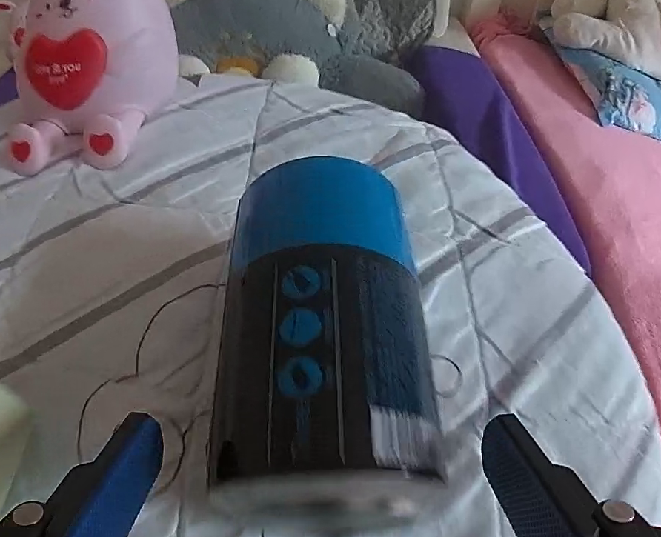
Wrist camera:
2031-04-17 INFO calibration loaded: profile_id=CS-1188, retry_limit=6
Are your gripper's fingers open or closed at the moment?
The gripper's fingers are spread open.
What's the range from the camera to the black-and-blue cup at pixel (327, 336)? Answer in a sentence.
Relative to the camera, the black-and-blue cup at pixel (327, 336) sits at a depth of 0.109 meters.
is the spot at pixel (12, 127) further away than 0.1 meters from cam
yes
depth from camera for the spot at pixel (319, 335)
Answer in a sentence.
The spot at pixel (319, 335) appears at a camera distance of 0.110 meters.
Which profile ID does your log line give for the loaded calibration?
The log line gives the profile ID as CS-1188.
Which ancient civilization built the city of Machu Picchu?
The Inca
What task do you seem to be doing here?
Picking up or placing a container
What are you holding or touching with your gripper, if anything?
Nothing that can be clearly seen
